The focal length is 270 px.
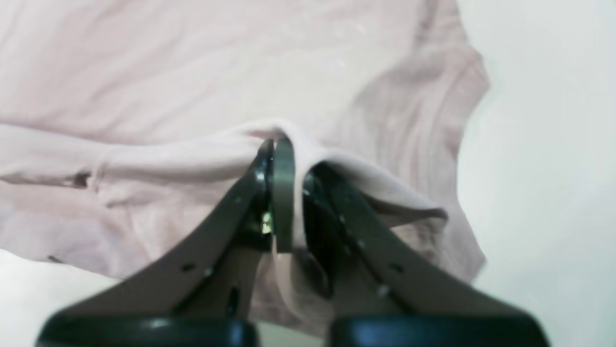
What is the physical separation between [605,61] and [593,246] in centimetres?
14.9

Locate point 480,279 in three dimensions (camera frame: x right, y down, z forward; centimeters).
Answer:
(11.9, 7.3, 18.2)

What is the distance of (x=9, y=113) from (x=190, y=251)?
0.250 meters

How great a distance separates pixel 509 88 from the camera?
0.204 meters

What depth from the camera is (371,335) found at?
3.7 cm

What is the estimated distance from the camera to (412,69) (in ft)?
0.669

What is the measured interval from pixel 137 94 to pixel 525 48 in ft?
1.007

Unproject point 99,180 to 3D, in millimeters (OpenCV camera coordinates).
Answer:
(-145, 5, 185)

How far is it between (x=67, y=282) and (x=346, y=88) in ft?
0.781

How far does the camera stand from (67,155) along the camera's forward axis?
0.190m

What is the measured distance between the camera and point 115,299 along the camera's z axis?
0.159 feet

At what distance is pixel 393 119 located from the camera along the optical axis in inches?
7.86

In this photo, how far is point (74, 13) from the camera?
0.212 meters

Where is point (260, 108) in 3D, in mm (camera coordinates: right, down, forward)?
(-35, -49, 201)

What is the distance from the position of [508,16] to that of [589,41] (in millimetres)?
70

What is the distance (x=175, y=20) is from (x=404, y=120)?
0.645 ft

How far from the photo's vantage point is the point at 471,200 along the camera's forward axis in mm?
190

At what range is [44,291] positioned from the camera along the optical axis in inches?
7.12
